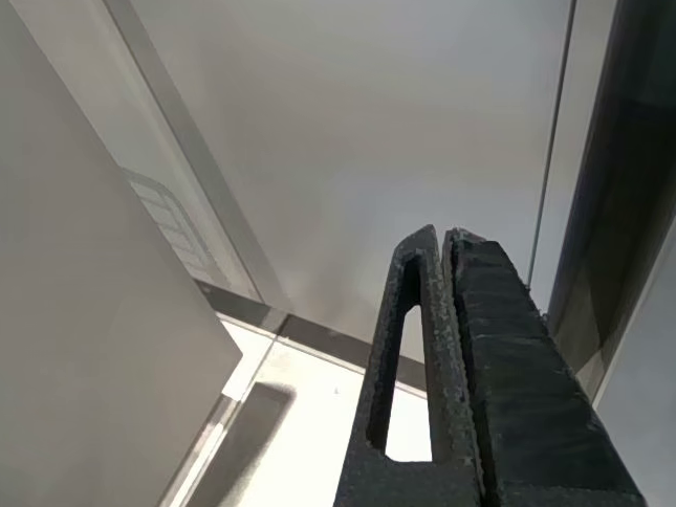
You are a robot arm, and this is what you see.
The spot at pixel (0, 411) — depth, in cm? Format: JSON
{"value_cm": 47.8}
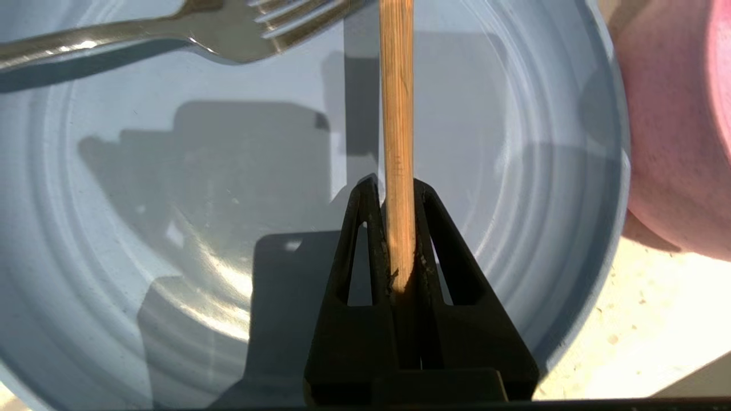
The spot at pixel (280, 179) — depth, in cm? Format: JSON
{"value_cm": 12.9}
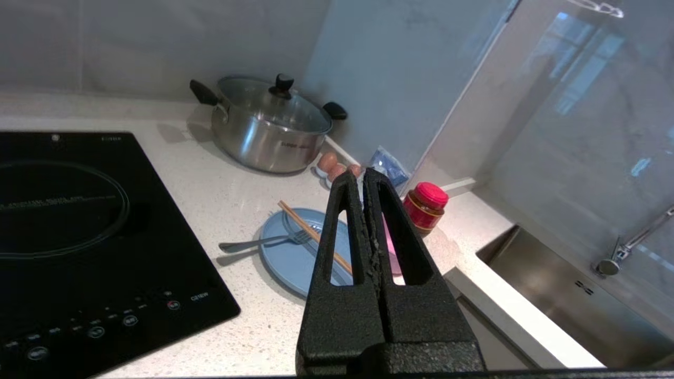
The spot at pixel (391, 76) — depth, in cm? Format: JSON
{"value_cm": 71.5}
